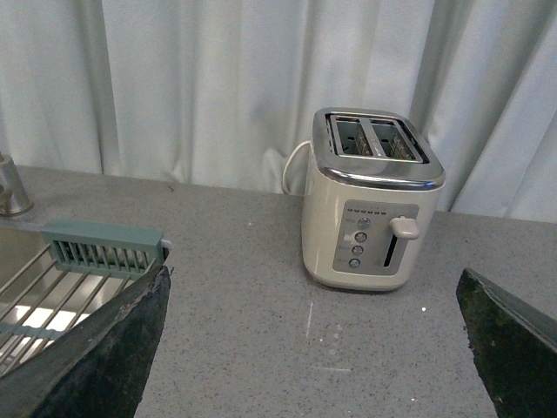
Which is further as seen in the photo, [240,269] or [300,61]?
[300,61]

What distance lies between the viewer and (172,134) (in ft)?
2.123

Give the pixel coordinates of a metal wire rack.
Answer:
(35, 300)

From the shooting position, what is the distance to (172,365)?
0.370 m

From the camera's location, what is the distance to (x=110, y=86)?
61.5cm

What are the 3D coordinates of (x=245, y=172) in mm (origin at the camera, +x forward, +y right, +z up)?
(666, -62, 79)

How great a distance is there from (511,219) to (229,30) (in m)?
0.608

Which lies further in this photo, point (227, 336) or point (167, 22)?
point (167, 22)

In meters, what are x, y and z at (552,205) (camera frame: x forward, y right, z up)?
(0.632, 0.504, 0.017)

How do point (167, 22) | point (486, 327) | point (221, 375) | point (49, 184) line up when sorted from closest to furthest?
point (486, 327) → point (221, 375) → point (167, 22) → point (49, 184)

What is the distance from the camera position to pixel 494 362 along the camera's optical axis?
0.271 feet

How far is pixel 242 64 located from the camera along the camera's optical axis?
54.8 cm

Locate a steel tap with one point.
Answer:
(11, 187)

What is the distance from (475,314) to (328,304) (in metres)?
0.375

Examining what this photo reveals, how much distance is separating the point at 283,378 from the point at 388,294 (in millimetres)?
190

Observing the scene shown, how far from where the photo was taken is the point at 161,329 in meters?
0.093

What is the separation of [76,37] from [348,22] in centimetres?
43.7

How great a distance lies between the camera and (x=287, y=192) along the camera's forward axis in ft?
2.219

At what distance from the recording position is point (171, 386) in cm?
35.1
